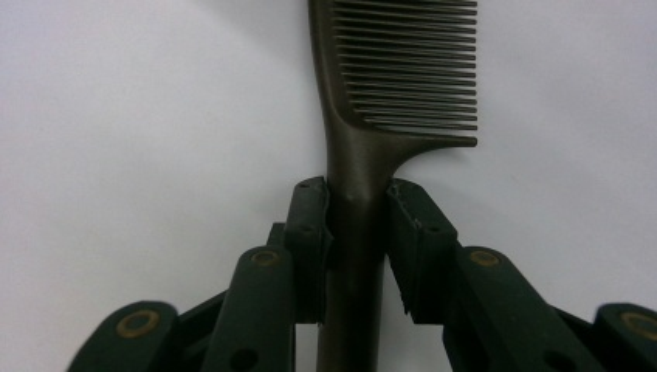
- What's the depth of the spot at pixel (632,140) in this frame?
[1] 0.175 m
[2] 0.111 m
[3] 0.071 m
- 2
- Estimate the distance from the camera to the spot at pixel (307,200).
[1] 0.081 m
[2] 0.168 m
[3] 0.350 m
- 1
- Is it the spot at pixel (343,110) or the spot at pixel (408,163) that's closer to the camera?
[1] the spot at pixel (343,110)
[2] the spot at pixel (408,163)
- 1
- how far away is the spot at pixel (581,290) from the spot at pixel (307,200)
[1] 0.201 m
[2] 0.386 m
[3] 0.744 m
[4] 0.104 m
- 4
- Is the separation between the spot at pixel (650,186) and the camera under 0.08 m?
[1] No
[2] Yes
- 1
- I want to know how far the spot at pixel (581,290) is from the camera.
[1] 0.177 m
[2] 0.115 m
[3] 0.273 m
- 2
